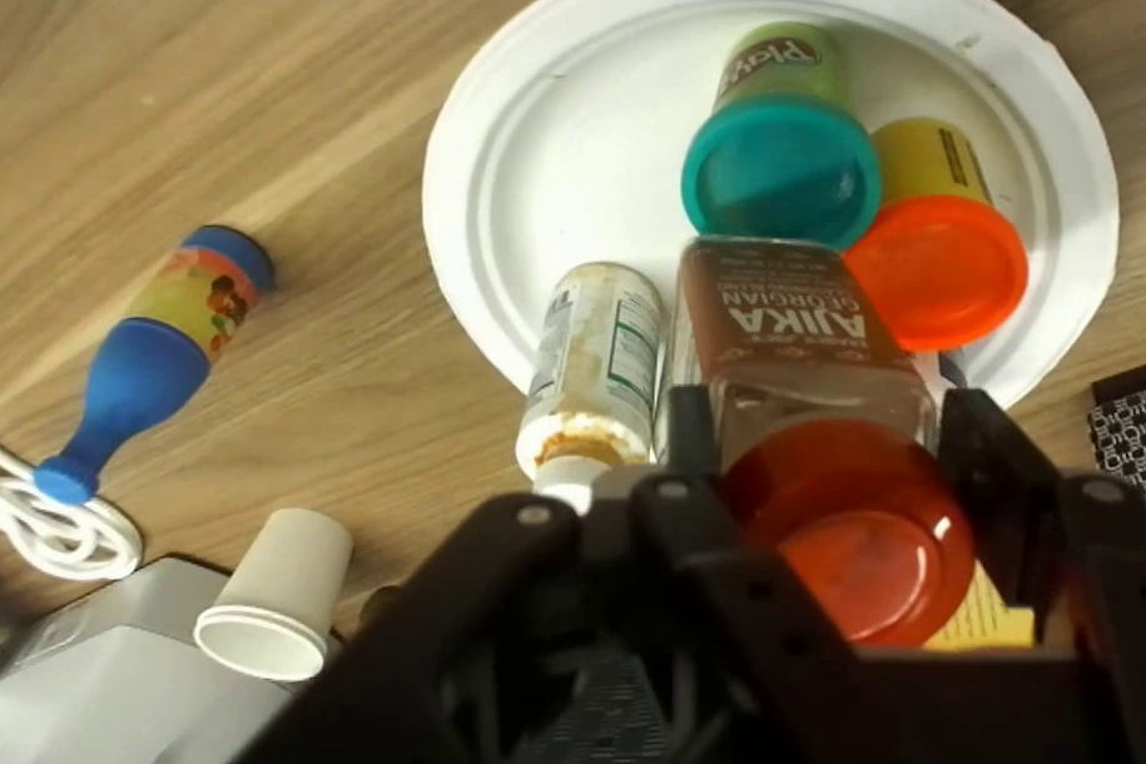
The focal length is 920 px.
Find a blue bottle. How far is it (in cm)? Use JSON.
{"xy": [162, 346], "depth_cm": 30.0}
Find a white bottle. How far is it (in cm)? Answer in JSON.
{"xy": [585, 436], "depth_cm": 27.6}
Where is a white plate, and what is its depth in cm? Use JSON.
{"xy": [585, 92], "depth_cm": 27.9}
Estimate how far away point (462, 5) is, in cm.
27.0
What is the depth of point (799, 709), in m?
0.077
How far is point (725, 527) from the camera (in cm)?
11.5
